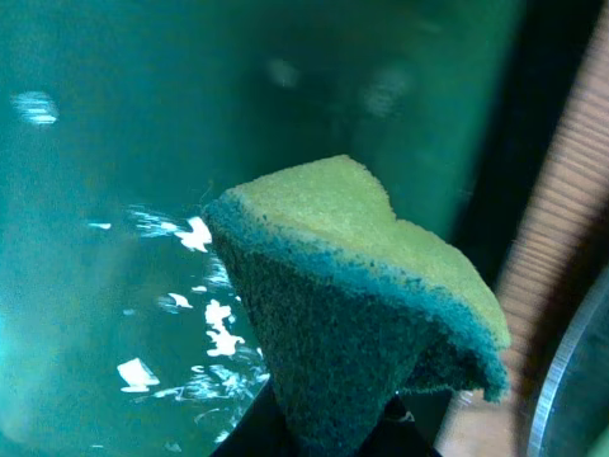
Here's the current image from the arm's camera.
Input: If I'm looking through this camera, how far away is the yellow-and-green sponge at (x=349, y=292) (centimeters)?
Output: approximately 6cm
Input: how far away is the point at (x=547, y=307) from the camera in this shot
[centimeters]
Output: approximately 18cm
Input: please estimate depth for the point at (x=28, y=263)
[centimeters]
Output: approximately 15cm
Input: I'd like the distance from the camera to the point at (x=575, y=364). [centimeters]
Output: approximately 18cm
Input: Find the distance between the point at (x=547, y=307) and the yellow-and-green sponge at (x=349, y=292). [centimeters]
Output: approximately 16cm
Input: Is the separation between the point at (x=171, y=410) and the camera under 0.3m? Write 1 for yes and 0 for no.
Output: 1
